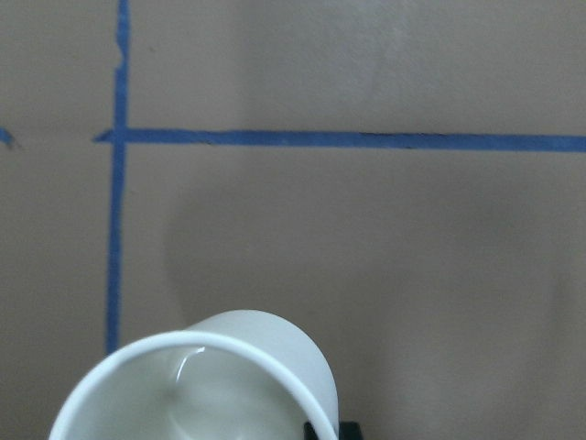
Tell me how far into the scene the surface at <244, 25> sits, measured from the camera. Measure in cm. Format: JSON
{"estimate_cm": 28.6}

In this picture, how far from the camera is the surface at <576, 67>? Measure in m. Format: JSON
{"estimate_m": 0.264}

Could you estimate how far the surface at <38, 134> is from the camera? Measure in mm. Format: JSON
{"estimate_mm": 300}

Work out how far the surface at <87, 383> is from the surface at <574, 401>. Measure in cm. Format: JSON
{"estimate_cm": 28.1}

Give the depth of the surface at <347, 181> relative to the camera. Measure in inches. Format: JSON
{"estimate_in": 11.0}

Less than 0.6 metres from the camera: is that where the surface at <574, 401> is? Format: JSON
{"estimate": true}

